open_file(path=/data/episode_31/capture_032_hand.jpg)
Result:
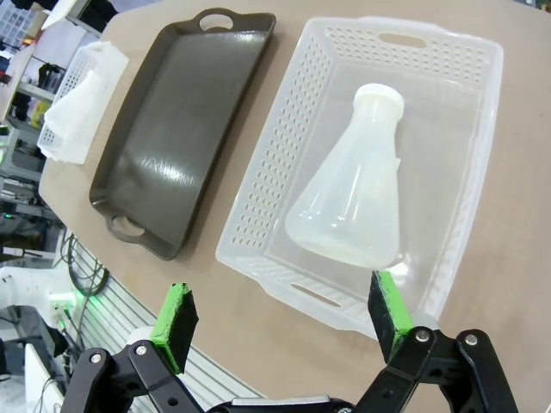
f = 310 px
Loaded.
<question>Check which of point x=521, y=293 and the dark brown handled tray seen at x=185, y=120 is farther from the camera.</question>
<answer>dark brown handled tray seen at x=185, y=120</answer>
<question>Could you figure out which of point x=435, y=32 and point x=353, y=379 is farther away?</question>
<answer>point x=353, y=379</answer>
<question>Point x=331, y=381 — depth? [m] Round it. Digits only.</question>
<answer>0.30</answer>
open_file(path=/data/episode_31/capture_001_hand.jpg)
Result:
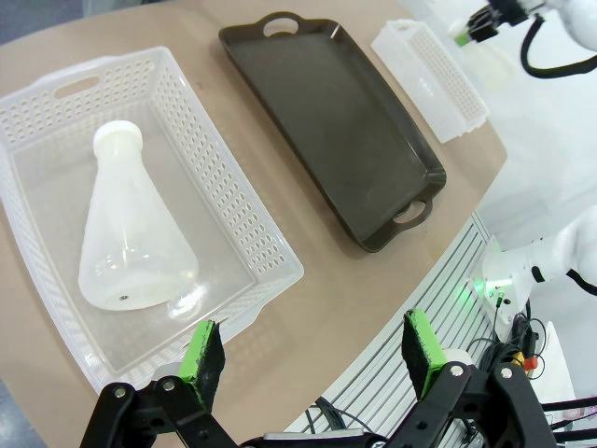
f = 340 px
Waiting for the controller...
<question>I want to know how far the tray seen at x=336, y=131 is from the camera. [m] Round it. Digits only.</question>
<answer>0.50</answer>
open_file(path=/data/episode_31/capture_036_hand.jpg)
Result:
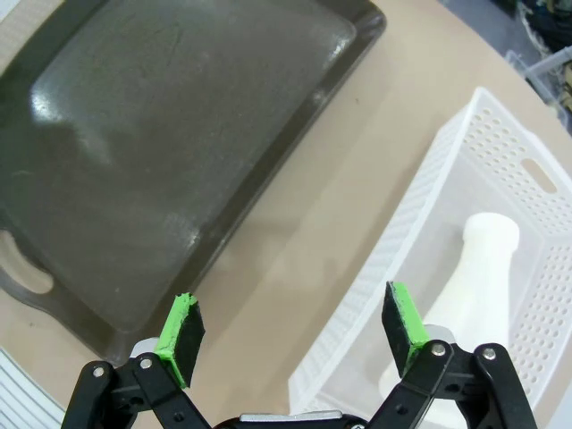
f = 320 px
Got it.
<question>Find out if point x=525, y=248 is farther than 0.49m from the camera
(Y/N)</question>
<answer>N</answer>
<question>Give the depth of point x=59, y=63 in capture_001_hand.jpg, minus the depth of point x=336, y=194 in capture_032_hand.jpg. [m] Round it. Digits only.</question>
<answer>0.05</answer>
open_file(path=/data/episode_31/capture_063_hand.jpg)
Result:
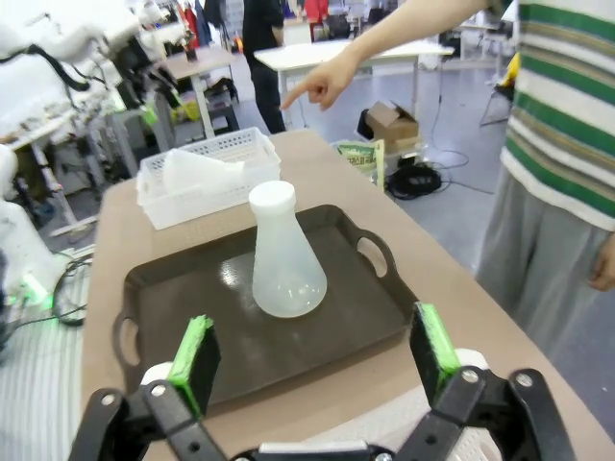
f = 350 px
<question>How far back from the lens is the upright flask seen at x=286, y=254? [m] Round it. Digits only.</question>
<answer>0.40</answer>
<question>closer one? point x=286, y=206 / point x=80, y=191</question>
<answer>point x=286, y=206</answer>
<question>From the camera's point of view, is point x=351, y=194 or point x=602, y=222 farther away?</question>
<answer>point x=351, y=194</answer>
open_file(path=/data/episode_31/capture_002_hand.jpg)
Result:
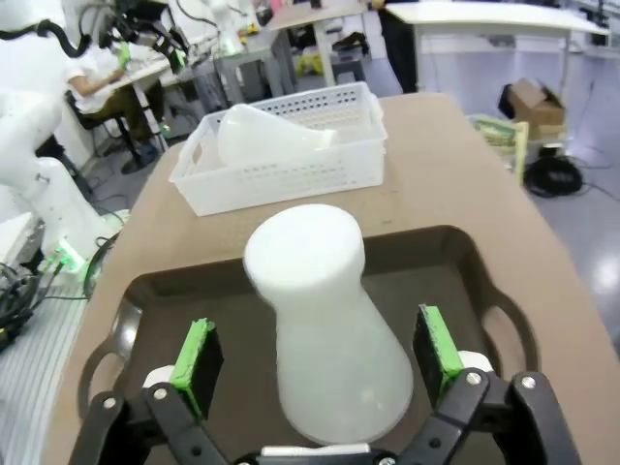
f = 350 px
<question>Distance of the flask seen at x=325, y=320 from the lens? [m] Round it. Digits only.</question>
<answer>0.15</answer>
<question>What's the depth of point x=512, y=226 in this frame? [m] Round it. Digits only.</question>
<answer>0.35</answer>
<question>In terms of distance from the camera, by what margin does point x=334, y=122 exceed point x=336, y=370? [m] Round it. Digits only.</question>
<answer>0.40</answer>
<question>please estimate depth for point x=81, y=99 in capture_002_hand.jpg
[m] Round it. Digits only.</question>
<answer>2.04</answer>
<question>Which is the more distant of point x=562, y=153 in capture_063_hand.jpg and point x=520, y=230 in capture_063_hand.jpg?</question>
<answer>point x=520, y=230 in capture_063_hand.jpg</answer>
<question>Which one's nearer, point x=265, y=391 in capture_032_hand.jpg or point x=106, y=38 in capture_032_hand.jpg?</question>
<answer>point x=265, y=391 in capture_032_hand.jpg</answer>
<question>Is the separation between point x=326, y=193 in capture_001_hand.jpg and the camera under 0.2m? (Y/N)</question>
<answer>N</answer>
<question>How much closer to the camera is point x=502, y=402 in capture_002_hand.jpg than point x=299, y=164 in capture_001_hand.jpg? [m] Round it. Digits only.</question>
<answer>0.37</answer>
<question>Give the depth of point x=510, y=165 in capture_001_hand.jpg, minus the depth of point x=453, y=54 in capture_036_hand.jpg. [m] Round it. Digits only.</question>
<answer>1.03</answer>
